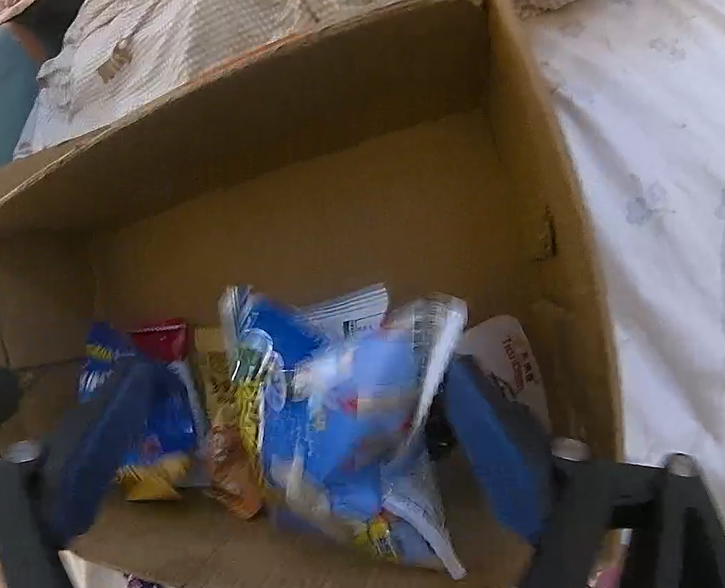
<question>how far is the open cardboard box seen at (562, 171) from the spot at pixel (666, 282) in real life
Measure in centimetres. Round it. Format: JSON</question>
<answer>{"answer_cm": 14}</answer>
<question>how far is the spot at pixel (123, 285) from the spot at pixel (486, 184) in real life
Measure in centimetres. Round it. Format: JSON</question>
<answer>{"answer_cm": 23}</answer>
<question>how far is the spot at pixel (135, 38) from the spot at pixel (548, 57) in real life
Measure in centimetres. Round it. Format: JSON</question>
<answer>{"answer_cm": 47}</answer>
